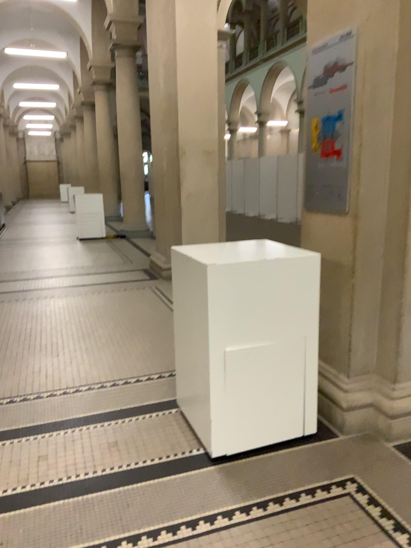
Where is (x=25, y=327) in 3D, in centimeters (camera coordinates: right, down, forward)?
(-167, 51, 423)

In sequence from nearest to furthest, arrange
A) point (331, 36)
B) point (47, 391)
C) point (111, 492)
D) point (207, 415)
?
point (111, 492) → point (207, 415) → point (331, 36) → point (47, 391)

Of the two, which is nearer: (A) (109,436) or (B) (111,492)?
(B) (111,492)

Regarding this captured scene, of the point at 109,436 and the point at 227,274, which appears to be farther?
the point at 109,436

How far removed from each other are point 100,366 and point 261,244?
1.76 m

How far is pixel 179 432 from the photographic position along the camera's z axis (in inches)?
98.1

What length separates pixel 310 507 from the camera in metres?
1.93

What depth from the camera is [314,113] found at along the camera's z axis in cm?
256

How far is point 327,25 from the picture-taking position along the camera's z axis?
8.01 feet

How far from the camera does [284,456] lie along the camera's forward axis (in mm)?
2289

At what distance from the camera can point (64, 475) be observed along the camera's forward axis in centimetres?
217

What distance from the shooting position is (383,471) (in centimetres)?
215

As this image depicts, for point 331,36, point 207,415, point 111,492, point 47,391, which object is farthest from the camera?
point 47,391

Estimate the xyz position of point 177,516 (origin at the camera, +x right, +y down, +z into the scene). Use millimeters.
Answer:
(-119, 1008, 1892)

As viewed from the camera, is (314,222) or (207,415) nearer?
(207,415)

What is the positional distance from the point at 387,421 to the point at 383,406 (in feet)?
0.26

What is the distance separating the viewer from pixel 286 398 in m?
2.35

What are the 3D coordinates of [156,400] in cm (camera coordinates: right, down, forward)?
(-32, 81, 288)

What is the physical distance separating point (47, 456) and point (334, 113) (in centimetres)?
232

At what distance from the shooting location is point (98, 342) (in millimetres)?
3863

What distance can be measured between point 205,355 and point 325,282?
93cm

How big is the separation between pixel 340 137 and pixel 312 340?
1.07 meters

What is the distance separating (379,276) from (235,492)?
4.27ft
